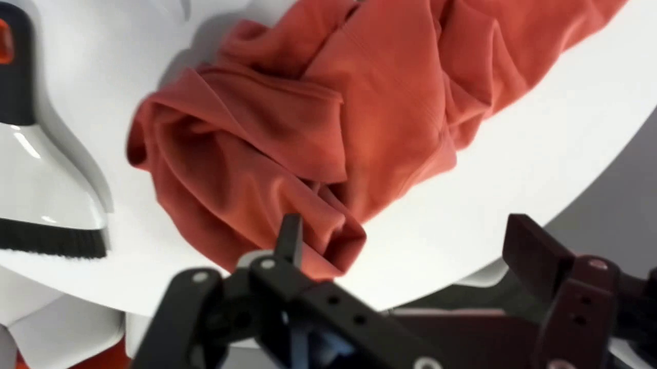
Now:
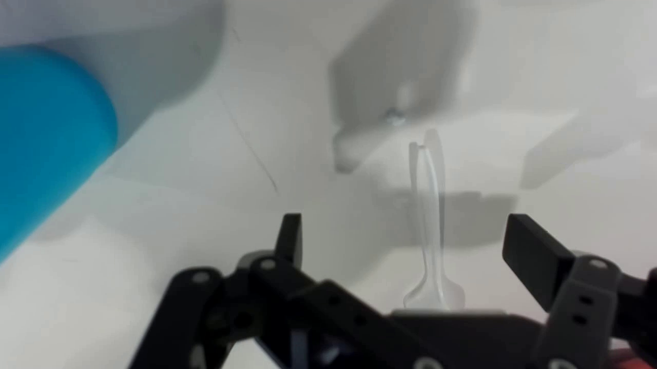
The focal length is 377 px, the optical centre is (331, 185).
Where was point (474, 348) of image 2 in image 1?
on the gripper
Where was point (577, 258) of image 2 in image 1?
on the gripper
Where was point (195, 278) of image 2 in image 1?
on the gripper
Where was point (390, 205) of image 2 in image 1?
out of view
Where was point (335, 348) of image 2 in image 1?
on the gripper
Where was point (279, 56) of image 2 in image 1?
out of view
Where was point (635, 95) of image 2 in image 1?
out of view
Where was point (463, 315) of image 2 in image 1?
on the gripper
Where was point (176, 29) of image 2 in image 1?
out of view
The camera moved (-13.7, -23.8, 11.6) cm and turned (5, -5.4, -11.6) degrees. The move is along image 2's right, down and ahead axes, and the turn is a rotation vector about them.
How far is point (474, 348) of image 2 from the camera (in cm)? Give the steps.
In image 1: it moves with the camera, so can't triangulate
Estimated depth ≈ 8.4 cm
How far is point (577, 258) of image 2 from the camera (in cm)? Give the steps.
In image 1: it moves with the camera, so can't triangulate
Estimated depth ≈ 12.0 cm
